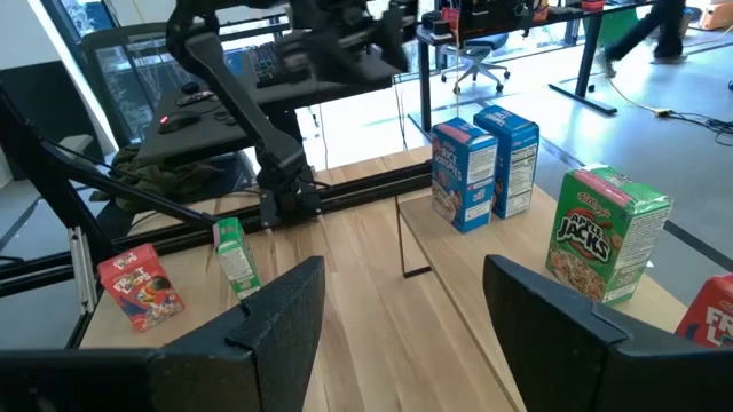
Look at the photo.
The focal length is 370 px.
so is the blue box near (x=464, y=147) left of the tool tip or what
No

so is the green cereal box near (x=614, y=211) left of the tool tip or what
No

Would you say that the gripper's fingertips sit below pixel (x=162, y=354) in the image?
No

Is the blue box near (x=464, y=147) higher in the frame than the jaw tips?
Yes

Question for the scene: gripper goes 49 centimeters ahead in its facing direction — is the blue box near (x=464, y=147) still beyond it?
No

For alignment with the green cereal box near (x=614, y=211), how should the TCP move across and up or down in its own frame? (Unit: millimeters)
Right by 183 millimeters, down by 52 millimeters

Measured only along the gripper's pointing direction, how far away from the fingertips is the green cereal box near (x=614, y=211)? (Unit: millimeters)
About 181 millimeters

